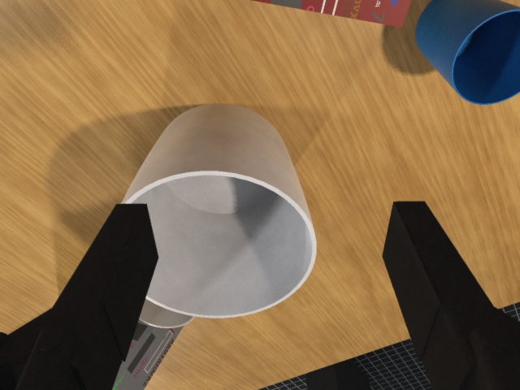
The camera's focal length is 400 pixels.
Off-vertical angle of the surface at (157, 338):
28 degrees
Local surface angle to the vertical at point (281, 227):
6 degrees
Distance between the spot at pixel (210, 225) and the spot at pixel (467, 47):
0.335 m
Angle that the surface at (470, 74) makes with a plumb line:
3 degrees
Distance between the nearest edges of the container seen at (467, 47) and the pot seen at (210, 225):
0.147 m
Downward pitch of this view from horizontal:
53 degrees
